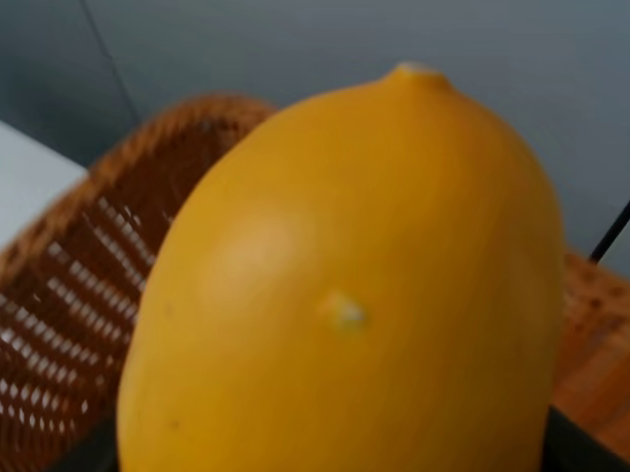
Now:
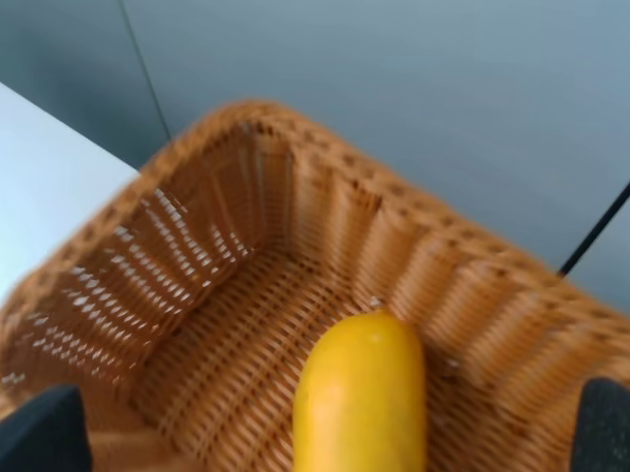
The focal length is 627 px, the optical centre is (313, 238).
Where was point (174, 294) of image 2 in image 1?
[129, 324]
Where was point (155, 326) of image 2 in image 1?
[109, 360]
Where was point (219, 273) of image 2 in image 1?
hidden
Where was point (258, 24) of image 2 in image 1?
[224, 12]
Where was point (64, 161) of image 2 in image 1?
[16, 177]
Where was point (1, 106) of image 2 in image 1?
out of view
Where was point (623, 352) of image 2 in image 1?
out of view
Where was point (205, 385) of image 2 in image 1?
hidden
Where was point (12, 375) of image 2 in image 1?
out of view
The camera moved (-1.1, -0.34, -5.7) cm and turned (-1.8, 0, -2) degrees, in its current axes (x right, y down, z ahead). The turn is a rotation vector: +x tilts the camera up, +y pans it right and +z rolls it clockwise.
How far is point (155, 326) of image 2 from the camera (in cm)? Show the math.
Match in image 1: (109, 360)
Lens distortion: small
Corrected for the turn = (109, 360) rotated by (1.8, 0, 2) degrees = (106, 333)
Shift in x = 106 - 155 = -49 px
Pixels from centre = 106 - 313 = -207 px
Depth = (focal length × move right - pixels from centre × move ahead) / shift = (627 × (-1.1) - (-207) × (-5.7)) / (-49) = (-689.7 - 1179.9) / (-49) = -1869.6 / (-49) = 38.2 cm
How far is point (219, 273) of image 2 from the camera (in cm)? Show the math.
Match in image 1: hidden, so can't triangulate
Depth ≈ 40.0 cm
